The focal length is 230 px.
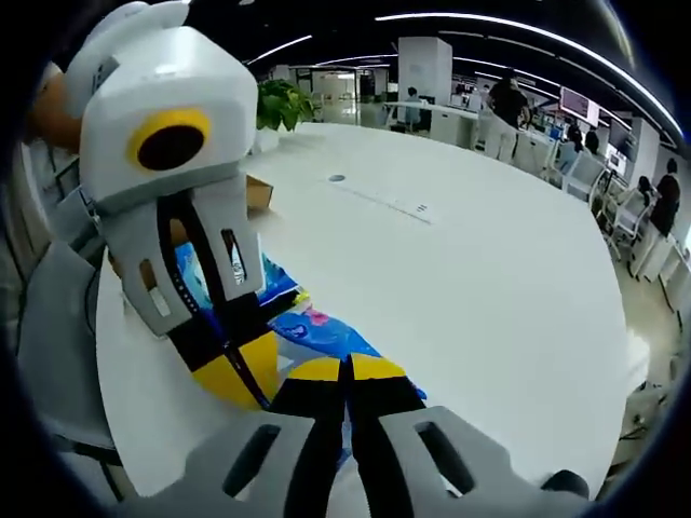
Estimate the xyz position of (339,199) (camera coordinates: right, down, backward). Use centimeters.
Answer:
(-1.4, -10.5, -41.9)

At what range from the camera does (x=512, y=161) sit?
190.2cm

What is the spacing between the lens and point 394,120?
4018 millimetres

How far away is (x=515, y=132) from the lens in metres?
1.62

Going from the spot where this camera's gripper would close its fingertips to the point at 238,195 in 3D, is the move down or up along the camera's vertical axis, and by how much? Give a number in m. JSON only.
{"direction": "up", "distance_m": 0.085}

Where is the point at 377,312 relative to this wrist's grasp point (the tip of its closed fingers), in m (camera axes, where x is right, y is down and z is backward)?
(0.021, 0.005, -0.106)

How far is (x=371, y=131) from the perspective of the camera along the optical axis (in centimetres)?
91.0

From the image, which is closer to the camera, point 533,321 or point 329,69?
point 533,321

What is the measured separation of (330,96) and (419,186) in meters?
6.53

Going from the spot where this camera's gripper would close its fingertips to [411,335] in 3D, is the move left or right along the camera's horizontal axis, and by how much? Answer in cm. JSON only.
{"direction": "right", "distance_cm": 5.3}

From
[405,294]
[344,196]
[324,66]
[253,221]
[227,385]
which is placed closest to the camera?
[227,385]

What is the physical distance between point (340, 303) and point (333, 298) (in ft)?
0.04

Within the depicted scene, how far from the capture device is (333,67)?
489.1cm

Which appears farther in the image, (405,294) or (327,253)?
(327,253)

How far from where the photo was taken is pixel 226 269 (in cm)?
9.9

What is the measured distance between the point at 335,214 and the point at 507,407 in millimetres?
365

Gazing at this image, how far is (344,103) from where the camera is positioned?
5.09 meters

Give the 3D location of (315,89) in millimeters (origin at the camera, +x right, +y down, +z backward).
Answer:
(-898, -4823, -5288)

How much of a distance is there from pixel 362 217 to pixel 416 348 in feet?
0.76

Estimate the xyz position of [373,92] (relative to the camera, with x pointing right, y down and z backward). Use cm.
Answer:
(71.6, -444.6, -503.3)

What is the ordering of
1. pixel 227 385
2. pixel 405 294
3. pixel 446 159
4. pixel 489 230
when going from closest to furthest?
pixel 227 385
pixel 405 294
pixel 489 230
pixel 446 159

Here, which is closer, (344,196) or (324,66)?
(344,196)

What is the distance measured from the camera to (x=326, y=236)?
1.093 ft

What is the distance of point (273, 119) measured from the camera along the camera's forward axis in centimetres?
63.5

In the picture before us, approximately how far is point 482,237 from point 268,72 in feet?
24.11

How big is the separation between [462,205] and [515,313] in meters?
0.25

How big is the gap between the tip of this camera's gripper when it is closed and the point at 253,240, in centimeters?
8.8
